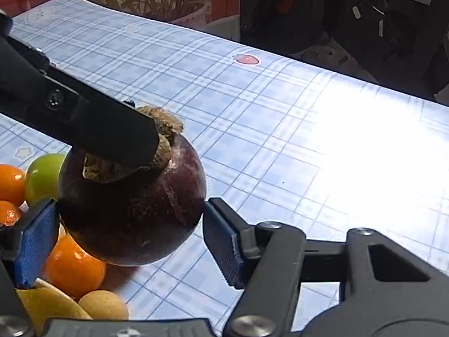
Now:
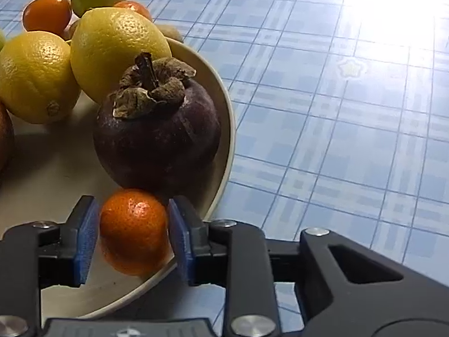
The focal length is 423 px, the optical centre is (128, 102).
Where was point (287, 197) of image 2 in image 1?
out of view
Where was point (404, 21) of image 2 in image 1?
out of view
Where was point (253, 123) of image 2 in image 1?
out of view
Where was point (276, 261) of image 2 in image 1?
on the gripper
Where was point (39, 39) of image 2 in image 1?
out of view
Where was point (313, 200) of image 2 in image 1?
out of view
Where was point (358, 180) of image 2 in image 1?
out of view
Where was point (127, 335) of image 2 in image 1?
on the gripper
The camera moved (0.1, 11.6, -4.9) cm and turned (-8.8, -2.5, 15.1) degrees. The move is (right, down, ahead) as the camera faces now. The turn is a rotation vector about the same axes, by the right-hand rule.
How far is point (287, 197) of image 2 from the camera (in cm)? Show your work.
Same point in image 1: out of view, so can't triangulate
Depth ≈ 19.1 cm
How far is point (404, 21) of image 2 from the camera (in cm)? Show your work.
Same point in image 1: out of view, so can't triangulate
Depth ≈ 23.4 cm
